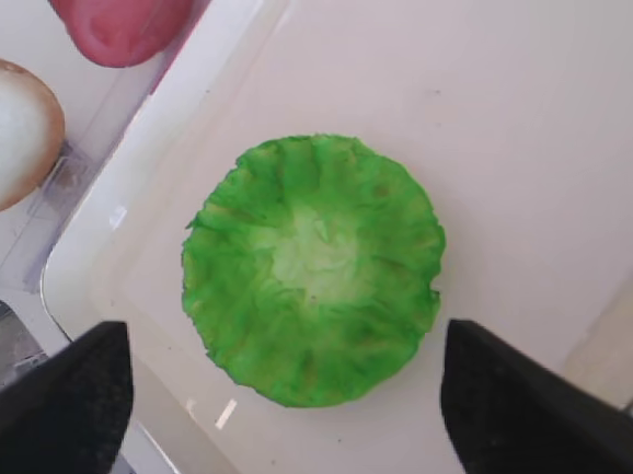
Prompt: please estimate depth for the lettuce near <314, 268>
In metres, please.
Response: 0.234

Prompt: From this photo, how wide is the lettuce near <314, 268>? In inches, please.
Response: 4.6

